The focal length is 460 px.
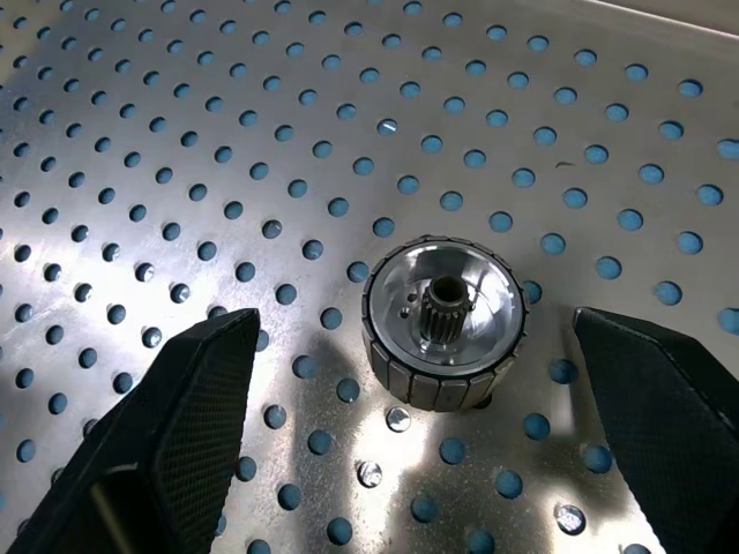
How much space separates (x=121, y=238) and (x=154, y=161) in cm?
2.8

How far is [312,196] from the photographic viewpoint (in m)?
0.136

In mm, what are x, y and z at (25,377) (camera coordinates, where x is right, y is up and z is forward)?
(-98, -30, 133)

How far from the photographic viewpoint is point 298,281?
0.128m

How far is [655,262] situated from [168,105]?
0.158 metres

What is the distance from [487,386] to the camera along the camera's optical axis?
92mm

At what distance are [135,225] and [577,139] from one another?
0.443ft

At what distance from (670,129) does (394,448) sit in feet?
0.381

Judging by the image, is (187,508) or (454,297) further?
(454,297)

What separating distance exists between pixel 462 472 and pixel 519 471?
1.3cm

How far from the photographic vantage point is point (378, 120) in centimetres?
14.0

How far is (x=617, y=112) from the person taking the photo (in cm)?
13.0

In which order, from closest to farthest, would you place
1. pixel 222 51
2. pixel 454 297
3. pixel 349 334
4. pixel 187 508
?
pixel 187 508 < pixel 454 297 < pixel 349 334 < pixel 222 51

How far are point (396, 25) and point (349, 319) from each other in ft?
0.329

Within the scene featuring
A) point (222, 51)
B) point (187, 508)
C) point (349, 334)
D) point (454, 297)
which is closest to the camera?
point (187, 508)

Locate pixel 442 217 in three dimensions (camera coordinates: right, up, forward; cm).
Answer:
(2.3, 1.7, 12.8)

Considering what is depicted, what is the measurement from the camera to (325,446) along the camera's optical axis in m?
0.114

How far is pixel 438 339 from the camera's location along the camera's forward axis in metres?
0.096

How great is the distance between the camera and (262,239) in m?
0.133

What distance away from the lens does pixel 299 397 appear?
0.119 m

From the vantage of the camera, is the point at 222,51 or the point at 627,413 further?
the point at 222,51

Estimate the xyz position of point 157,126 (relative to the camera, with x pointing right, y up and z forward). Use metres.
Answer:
(-0.068, 0.051, 0.153)
